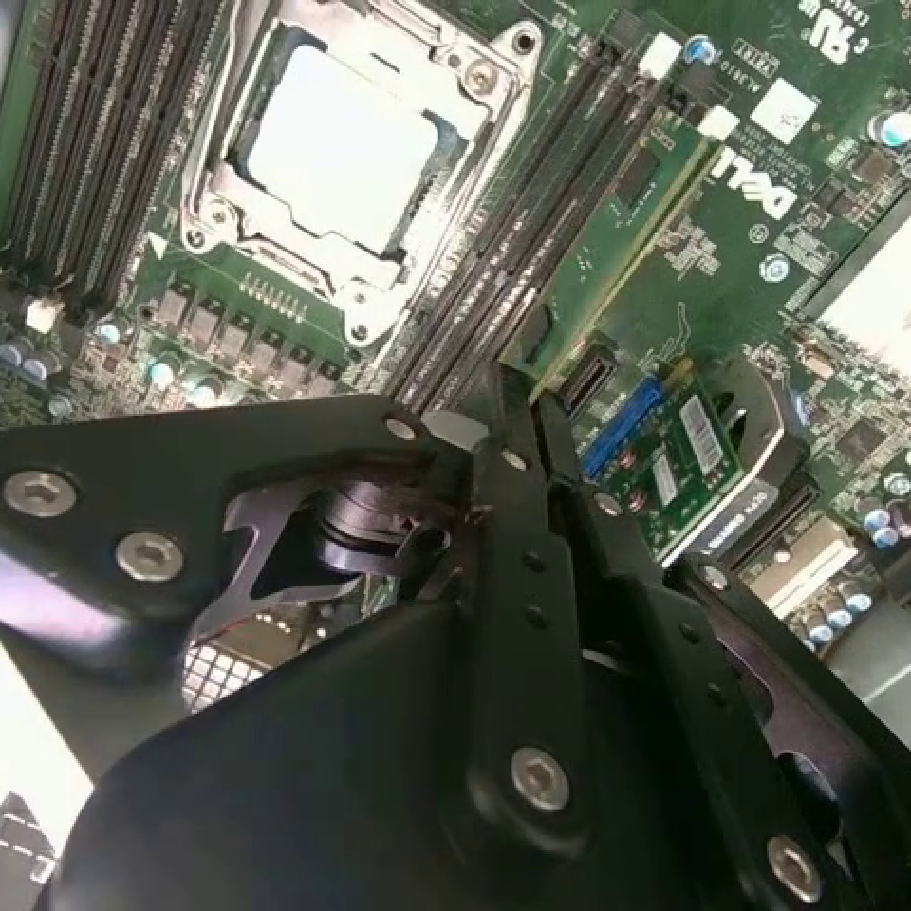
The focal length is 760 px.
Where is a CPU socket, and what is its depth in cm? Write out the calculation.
Position in the image: (361, 137)
Endpoints: (227, 58), (475, 203)
Span in the image = √((475 - 227)² + (203 - 58)²) = 287 px
True span ≈ 7.5 cm
Depth = focal length × true span / span in the image = 760 × 7.5 / 287 = 19.9 cm
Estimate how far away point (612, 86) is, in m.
0.193
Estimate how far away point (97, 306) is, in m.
0.235
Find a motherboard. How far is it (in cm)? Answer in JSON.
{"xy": [762, 228], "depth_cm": 21.0}
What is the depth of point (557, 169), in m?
0.205
